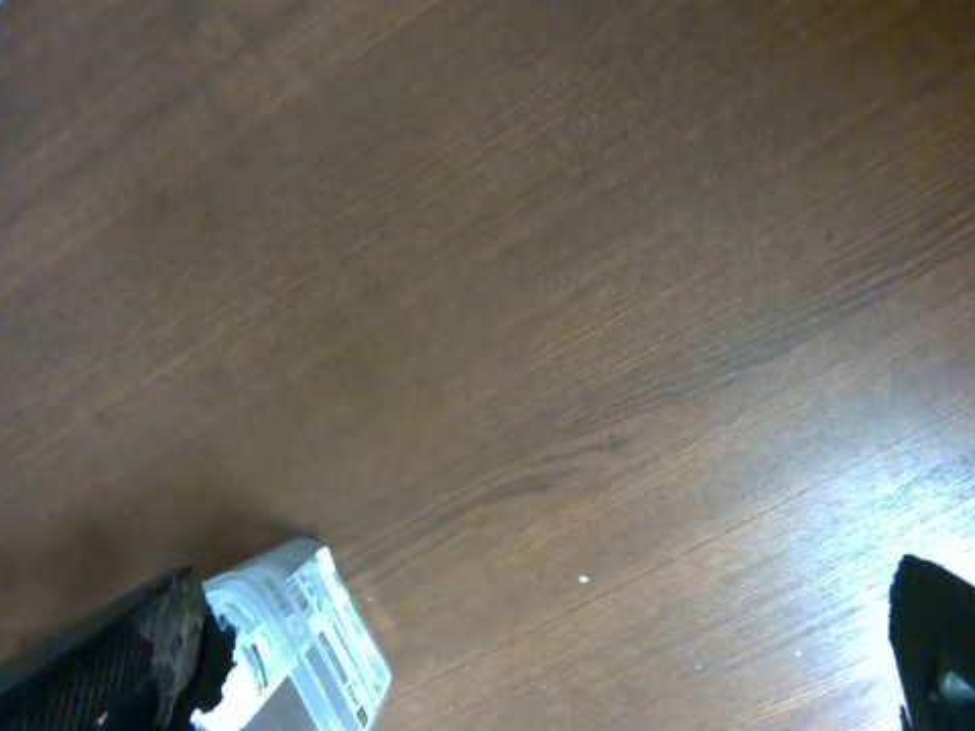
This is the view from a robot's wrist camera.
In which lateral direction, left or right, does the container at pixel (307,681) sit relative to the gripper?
left
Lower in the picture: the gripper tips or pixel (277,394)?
the gripper tips
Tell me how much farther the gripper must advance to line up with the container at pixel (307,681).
150 millimeters
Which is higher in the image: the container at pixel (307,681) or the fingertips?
the fingertips
